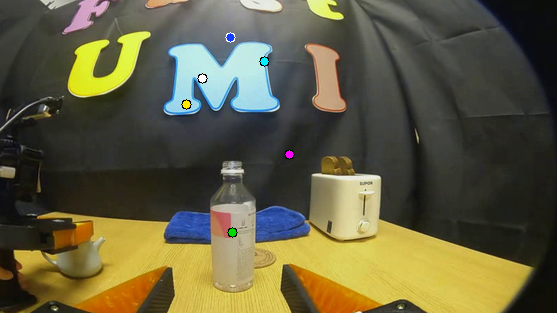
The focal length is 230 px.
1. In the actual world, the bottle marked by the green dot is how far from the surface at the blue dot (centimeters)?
76.2
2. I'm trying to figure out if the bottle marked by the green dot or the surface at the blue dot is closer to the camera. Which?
bottle marked by the green dot
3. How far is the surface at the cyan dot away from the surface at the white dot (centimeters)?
23.1
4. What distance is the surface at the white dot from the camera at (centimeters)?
63.5
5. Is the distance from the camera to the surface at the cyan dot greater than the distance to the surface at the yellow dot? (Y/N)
Y
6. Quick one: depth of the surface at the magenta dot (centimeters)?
69.4
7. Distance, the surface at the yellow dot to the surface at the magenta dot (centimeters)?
36.6
